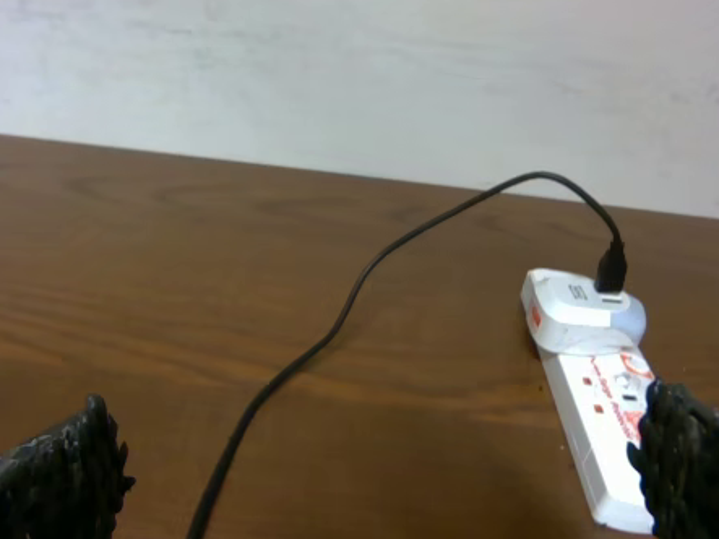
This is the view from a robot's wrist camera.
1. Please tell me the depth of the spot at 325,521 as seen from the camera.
26.2cm
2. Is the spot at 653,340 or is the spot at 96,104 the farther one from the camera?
the spot at 96,104
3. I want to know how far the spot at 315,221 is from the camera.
52.8cm
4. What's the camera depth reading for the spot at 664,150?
58.1cm
